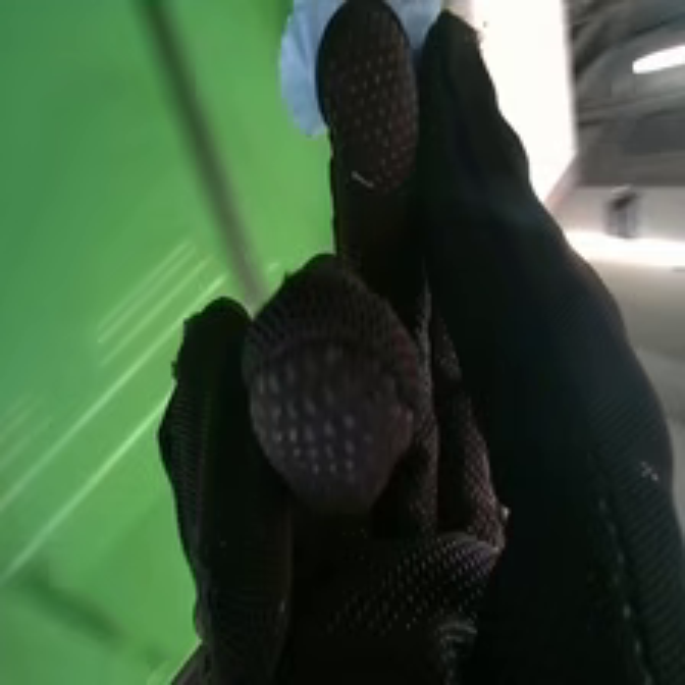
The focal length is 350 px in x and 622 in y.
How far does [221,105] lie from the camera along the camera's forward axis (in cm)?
110.0

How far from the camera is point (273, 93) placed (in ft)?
3.886

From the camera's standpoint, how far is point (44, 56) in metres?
0.867

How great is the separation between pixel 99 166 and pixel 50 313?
0.855 ft

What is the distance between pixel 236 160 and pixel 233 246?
6.26 inches

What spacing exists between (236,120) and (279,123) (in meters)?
0.150

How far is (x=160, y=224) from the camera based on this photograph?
104.1cm

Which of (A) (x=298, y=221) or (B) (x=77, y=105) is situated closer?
(B) (x=77, y=105)

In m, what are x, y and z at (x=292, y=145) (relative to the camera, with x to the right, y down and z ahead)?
(-0.193, -0.394, 1.240)

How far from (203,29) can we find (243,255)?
405 millimetres

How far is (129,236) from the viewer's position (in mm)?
1003

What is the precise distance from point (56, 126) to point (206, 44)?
0.416 metres

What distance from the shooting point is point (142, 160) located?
1.001m

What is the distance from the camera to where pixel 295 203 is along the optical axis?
126.9cm

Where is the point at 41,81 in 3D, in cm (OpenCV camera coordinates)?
(-77.2, -37.0, 87.0)

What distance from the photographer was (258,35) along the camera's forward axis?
1139 millimetres

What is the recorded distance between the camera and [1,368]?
897mm

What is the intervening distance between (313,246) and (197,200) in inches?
16.58

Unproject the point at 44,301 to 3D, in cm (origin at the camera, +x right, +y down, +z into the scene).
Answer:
(-81.4, -5.9, 92.4)

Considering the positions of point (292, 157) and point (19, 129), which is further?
point (292, 157)

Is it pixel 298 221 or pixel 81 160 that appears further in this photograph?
pixel 298 221
